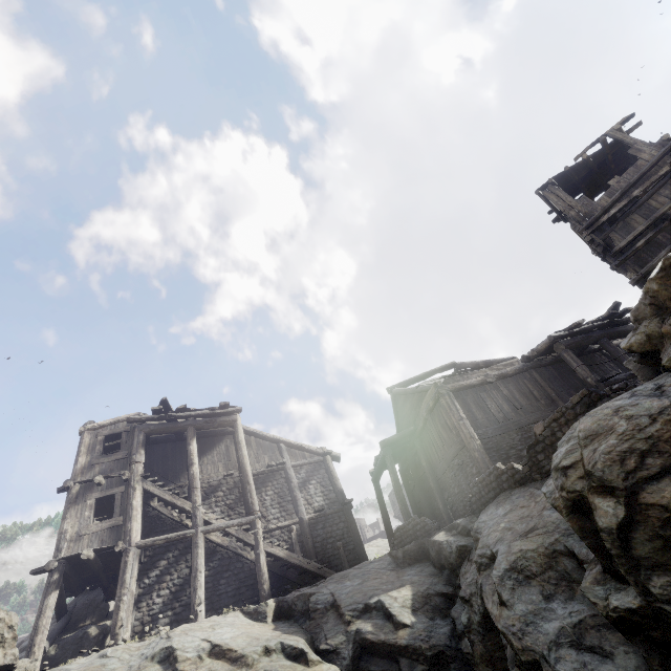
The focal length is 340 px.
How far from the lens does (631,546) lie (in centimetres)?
343

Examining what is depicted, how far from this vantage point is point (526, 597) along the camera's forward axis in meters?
5.85

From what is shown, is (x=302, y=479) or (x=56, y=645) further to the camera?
(x=302, y=479)

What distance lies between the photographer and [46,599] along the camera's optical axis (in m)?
11.1

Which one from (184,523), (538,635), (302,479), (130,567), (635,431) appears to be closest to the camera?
(635,431)

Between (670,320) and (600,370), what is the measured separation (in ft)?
51.6

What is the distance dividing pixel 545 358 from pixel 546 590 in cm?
1412

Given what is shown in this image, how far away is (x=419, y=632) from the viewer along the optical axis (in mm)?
8766

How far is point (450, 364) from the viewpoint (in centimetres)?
2212

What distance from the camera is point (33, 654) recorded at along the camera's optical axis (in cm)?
1018

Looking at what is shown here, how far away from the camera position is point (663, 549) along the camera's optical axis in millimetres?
3252

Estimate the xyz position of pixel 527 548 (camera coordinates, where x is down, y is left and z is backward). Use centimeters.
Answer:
(406, -366, -639)

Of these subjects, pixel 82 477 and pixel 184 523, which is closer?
pixel 82 477

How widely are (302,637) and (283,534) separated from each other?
22.5 ft

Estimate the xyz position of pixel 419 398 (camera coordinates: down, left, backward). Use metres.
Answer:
(3.44, -4.58, -18.22)

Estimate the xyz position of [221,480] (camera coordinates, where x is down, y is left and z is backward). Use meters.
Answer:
(7.51, 5.88, -17.34)

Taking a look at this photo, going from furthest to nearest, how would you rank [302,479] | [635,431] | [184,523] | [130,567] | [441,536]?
[302,479] → [184,523] → [130,567] → [441,536] → [635,431]

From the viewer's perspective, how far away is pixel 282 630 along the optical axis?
10.2 metres

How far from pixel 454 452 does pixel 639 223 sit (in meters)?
10.9

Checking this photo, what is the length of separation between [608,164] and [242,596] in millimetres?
23131

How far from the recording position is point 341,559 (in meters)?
14.4

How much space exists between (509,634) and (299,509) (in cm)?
1316

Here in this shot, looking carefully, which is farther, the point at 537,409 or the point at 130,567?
the point at 537,409
